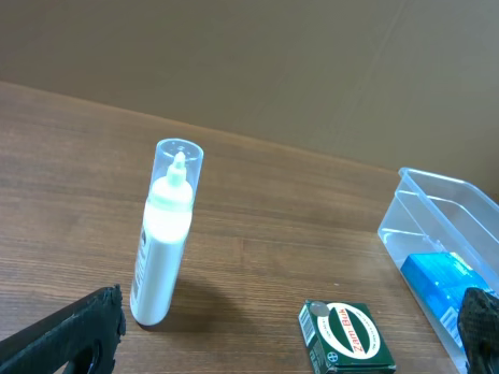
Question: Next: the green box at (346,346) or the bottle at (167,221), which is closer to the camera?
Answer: bottle

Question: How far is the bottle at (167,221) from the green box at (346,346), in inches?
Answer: 6.6

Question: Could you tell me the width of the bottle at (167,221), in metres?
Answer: 0.028

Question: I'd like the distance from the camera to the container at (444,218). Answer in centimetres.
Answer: 37.3

